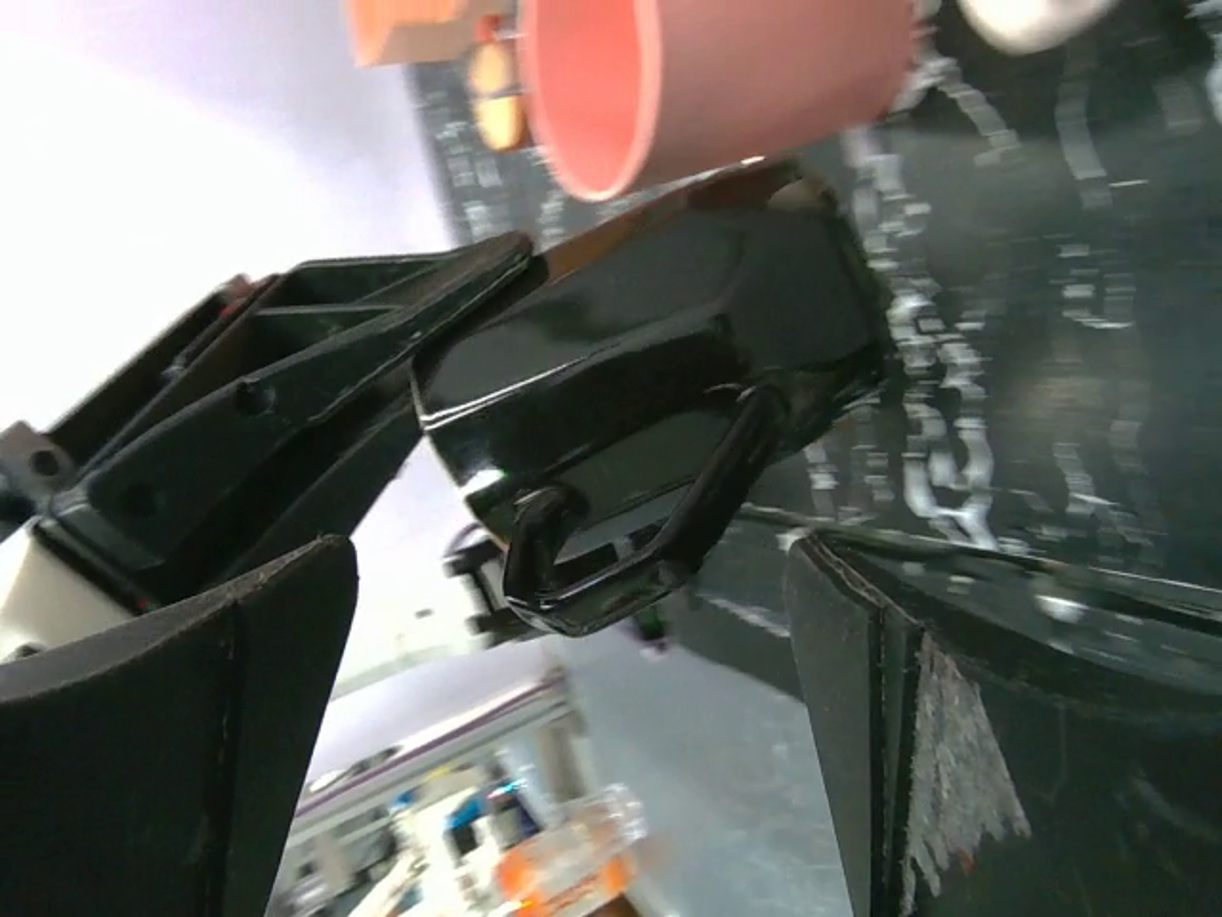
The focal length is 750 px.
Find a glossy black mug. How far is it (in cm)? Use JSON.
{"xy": [676, 348], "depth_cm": 17.2}
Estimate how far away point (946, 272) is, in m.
0.294
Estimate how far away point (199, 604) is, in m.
0.101
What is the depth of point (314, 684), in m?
0.125
